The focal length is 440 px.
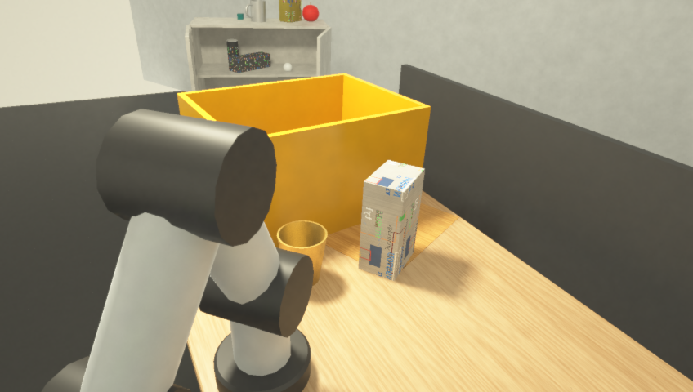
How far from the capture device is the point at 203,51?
2248 millimetres

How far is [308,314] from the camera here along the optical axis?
0.657m

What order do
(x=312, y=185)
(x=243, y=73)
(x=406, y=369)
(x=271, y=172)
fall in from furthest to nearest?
(x=243, y=73) → (x=312, y=185) → (x=406, y=369) → (x=271, y=172)

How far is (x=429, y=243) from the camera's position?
2.727ft

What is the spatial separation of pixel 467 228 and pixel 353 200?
242mm

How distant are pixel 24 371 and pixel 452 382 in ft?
5.824

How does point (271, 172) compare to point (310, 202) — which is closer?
point (271, 172)

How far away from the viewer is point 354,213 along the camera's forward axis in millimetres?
861

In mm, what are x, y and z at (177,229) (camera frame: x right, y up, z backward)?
(-122, -25, -318)

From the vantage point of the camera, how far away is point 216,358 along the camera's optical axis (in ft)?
1.768

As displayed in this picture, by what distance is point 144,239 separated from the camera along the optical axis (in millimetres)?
320

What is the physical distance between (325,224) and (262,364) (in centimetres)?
35.5

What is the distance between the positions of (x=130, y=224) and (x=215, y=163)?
0.309 feet

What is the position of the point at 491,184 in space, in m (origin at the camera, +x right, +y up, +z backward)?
(0.341, 0.028, -1.033)

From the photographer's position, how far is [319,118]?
107.2 centimetres

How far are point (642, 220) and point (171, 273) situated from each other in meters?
0.755

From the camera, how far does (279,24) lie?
206.7 centimetres

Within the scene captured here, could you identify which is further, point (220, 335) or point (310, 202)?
point (310, 202)

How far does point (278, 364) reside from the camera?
0.522 metres

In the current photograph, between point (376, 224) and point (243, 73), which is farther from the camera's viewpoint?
point (243, 73)

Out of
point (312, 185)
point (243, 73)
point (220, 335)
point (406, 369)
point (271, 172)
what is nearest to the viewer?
point (271, 172)

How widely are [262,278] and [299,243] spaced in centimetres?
30.7

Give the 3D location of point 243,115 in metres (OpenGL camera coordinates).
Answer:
(-0.224, 0.175, -0.955)
